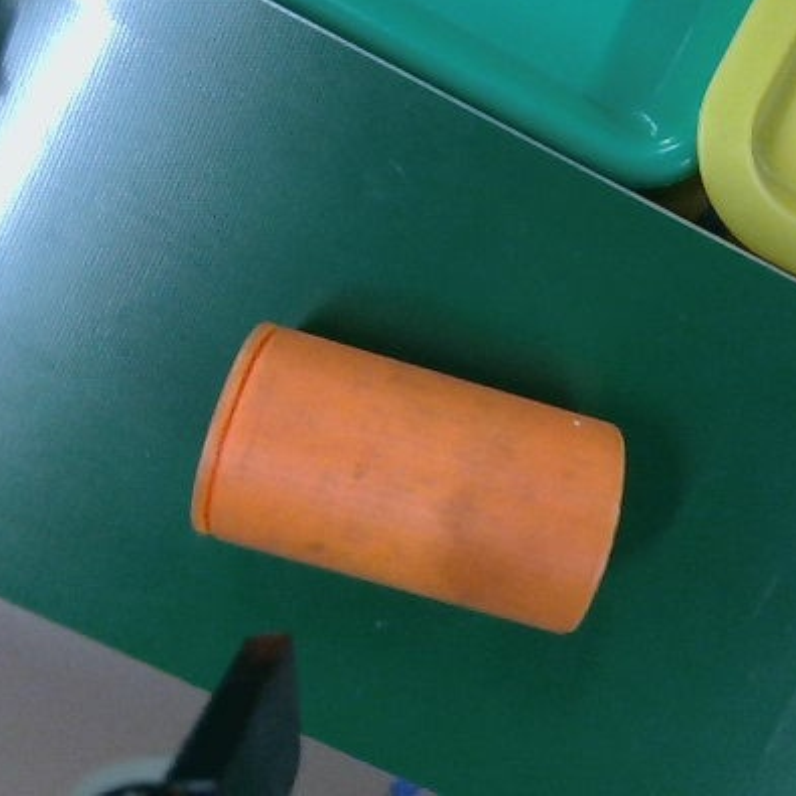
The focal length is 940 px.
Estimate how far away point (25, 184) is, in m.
0.21
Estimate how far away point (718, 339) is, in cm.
21.7
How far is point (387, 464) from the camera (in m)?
0.18
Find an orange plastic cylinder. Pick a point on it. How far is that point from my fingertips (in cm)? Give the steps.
Where the fingertips would meet: at (574, 649), depth ≈ 16.0 cm
Orange plastic cylinder: at (351, 462), depth ≈ 18.1 cm
Forward = object depth − fingertip depth = 18.1 − 16.0 = 2.1 cm
Right of the fingertips ≈ -4.2 cm
Down from the fingertips ≈ -2.9 cm
Distance = √(forward² + right² + down²) = √(2.1² + (-4.2)² + (-2.9)²) = 5.5 cm
